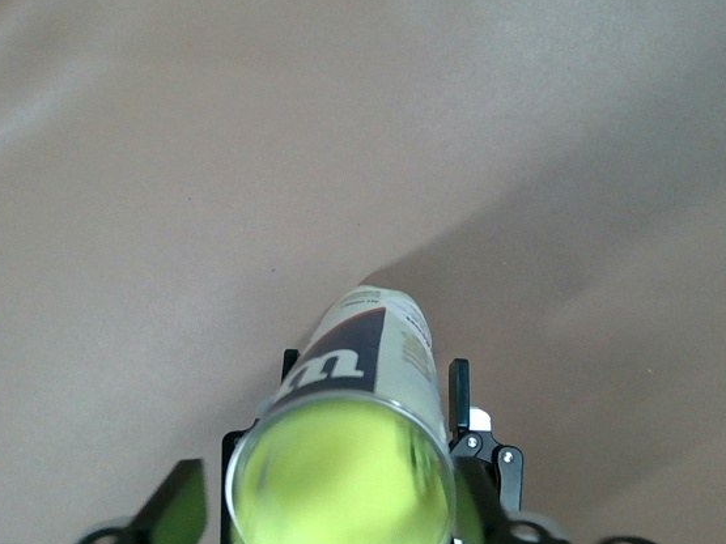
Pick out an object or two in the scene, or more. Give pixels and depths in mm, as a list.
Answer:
- ball (340, 497): 149 mm

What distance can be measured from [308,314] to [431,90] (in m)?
0.176

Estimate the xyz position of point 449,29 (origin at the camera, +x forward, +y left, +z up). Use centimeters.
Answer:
(33.0, -5.6, 15.6)

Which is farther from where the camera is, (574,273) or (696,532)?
(696,532)

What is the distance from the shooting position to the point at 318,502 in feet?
0.489

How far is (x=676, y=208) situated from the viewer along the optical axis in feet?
1.097

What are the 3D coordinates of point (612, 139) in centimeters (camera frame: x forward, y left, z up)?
(33.1, -16.3, 8.7)

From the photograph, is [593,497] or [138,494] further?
[138,494]

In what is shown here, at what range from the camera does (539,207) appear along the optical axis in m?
0.343

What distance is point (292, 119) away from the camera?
348mm

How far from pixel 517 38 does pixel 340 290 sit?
203 millimetres

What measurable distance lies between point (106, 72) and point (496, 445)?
351 mm

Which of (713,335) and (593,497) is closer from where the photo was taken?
(713,335)

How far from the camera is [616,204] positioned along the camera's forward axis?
33.8 centimetres

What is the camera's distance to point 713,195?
13.03 inches

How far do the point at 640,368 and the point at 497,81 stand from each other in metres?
0.221

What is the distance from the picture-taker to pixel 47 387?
15.70 inches

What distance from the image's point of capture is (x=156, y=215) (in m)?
0.368
